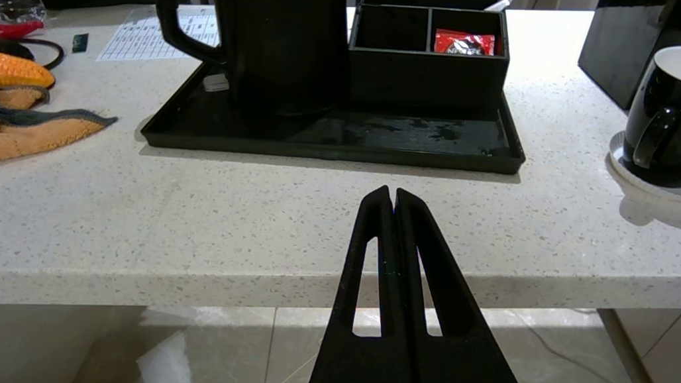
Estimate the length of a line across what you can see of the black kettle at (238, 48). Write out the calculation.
Real span ~ 17.3 cm
Edges: (177, 48), (347, 48)
Span in pixels = 347 - 177 = 170 px
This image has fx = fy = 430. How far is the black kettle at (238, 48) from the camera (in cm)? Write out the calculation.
Depth = focal length * real span / span in pixels = 430 * 17.3 / 170 = 43.8 cm
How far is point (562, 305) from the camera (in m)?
0.32
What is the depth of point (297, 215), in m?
0.36
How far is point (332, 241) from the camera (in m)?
0.33
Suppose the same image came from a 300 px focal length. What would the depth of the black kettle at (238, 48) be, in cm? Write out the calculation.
Depth = focal length * real span / span in pixels = 300 * 17.3 / 170 = 30.5 cm
